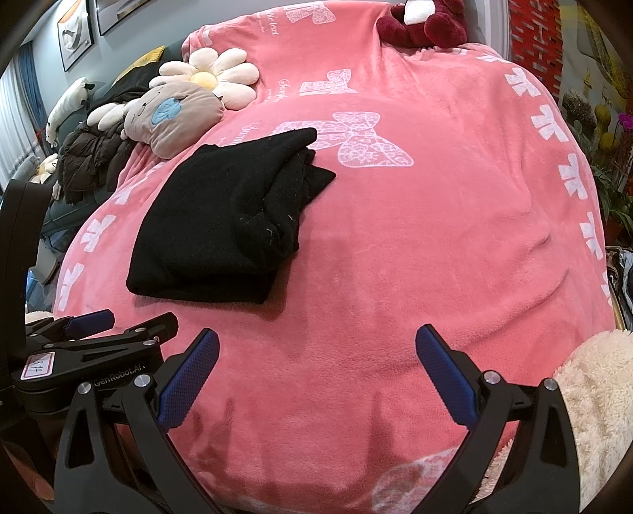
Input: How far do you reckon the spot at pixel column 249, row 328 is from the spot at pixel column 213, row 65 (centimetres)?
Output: 124.3
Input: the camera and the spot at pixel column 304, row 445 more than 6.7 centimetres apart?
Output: Yes
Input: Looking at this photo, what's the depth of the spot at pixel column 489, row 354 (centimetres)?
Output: 15.1
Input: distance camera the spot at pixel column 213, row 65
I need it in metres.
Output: 0.822
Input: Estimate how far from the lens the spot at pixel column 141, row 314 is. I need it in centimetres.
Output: 21.4
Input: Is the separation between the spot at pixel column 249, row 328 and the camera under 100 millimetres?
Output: No
